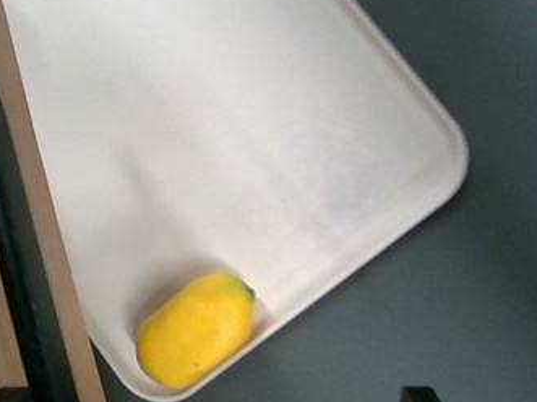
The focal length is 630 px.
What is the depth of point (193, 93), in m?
0.41
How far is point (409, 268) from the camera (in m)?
0.39
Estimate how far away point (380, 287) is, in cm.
39.4
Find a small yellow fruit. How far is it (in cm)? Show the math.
Location: (203, 325)
Opposite edges: (146, 371), (249, 287)
Apparent size = sqrt((249 - 146)^2 + (371 - 287)^2) = 133 px
Physical size ≈ 8.0 cm
Depth = focal length * physical size / apparent size = 630 * 8.0 / 133 = 37.9 cm
